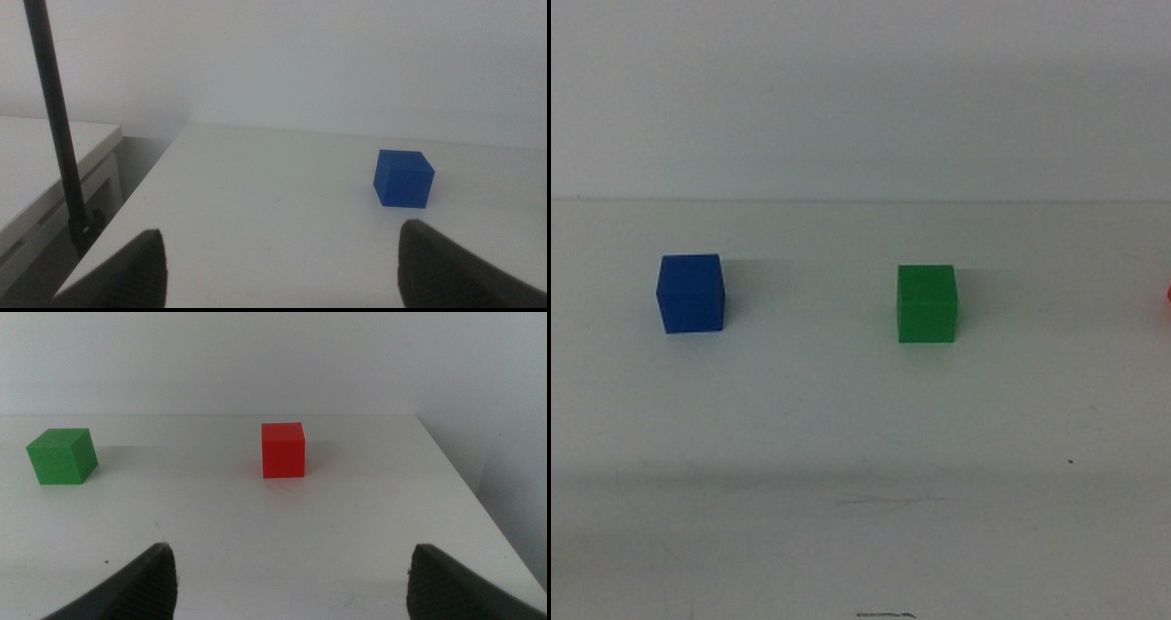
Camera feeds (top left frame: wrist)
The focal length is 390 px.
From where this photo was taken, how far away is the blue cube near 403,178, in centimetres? 44.4
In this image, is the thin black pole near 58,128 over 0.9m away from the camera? No
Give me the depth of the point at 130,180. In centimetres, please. 74.2
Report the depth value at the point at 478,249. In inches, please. 15.7
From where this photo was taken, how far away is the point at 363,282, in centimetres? 35.3
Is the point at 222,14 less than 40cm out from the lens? No
